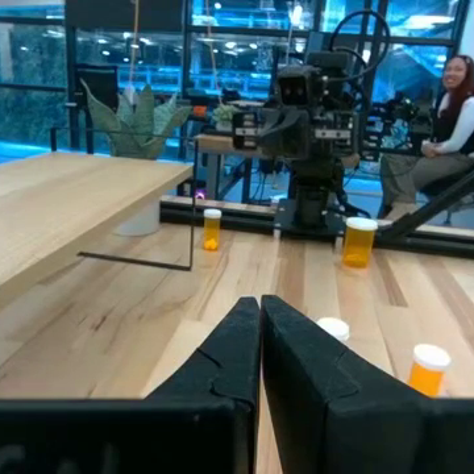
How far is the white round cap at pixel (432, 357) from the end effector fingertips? My estimate: 27.4 cm.
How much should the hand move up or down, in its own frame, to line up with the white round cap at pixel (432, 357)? It's 13.9 cm down.
